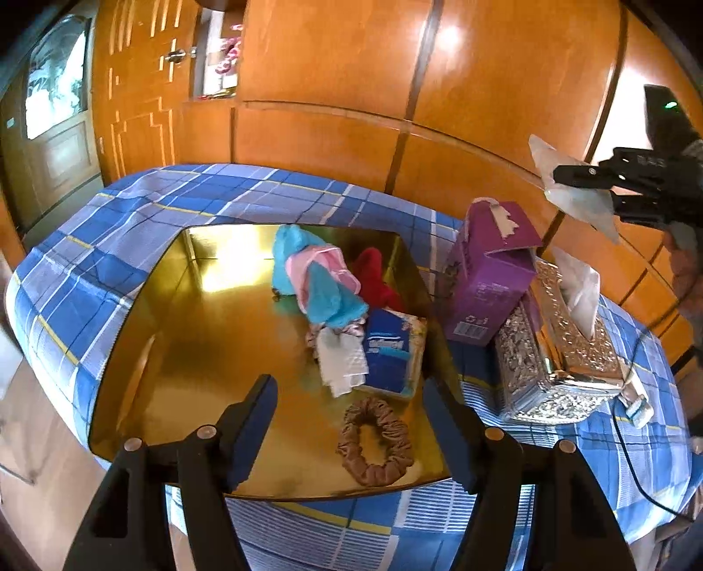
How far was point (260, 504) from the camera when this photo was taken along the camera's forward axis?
15.1cm

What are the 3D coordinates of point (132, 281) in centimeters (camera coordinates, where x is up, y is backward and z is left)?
(3.3, -26.6, 28.0)

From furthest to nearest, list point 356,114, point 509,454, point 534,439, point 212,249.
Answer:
point 356,114, point 212,249, point 534,439, point 509,454

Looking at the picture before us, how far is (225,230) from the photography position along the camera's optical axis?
297mm

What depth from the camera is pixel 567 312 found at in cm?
19.6

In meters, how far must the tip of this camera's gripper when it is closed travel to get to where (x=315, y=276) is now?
0.11

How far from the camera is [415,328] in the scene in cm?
23.3

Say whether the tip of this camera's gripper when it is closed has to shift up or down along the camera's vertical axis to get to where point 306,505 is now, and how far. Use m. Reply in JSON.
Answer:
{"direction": "down", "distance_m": 0.110}

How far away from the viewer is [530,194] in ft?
1.44

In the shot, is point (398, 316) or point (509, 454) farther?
point (398, 316)

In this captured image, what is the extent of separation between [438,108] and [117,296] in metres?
0.59

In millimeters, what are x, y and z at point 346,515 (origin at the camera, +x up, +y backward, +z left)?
(-153, -155, 2)

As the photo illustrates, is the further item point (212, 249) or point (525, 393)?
point (212, 249)

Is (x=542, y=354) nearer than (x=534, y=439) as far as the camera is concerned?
Yes

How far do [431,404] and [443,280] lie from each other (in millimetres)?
252

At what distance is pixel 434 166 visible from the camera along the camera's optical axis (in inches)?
18.53

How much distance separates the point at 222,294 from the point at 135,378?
137 mm

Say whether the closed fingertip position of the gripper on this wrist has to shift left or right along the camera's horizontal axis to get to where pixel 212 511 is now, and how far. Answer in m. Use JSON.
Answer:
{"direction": "left", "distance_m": 0.029}

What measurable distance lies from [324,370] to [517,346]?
181mm

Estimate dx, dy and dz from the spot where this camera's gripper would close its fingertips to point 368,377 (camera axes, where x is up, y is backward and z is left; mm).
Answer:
(-22, -83, -16)

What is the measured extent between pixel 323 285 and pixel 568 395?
232 millimetres

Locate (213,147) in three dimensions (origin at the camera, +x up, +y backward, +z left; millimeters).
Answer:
(410, -542, 350)

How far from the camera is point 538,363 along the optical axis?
183 mm

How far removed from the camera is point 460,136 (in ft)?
1.35

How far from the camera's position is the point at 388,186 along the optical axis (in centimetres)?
52.9

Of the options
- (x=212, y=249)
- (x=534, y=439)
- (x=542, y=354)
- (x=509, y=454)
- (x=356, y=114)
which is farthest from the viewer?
(x=356, y=114)

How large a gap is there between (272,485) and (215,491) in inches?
5.97
